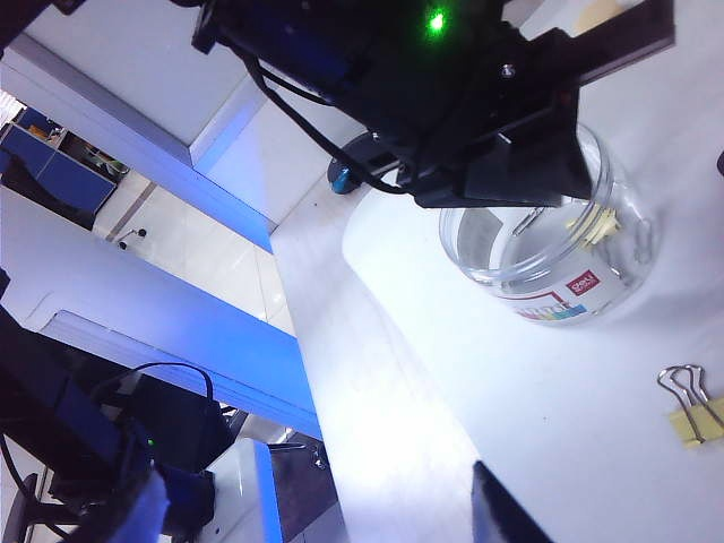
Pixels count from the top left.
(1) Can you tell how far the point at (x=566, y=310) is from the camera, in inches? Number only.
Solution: 11.0
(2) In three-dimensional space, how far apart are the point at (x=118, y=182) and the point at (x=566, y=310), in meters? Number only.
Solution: 5.170
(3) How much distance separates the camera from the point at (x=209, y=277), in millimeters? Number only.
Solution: 2847
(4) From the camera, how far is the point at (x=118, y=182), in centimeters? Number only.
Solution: 477.4
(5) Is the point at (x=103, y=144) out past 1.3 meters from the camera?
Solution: no
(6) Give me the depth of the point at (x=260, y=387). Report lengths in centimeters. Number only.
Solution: 85.3
